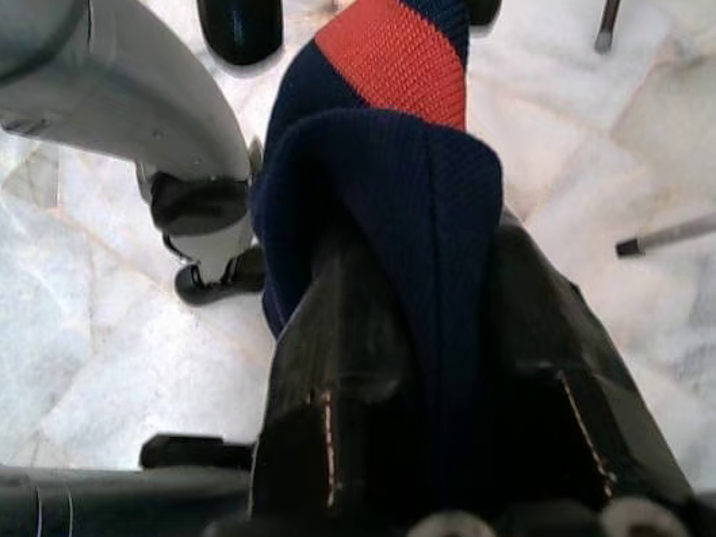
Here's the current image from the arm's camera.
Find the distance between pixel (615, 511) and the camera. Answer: 2.4 inches
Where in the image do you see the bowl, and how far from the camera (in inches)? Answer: not in view
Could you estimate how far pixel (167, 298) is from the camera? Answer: 31.8 inches
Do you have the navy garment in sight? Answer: yep
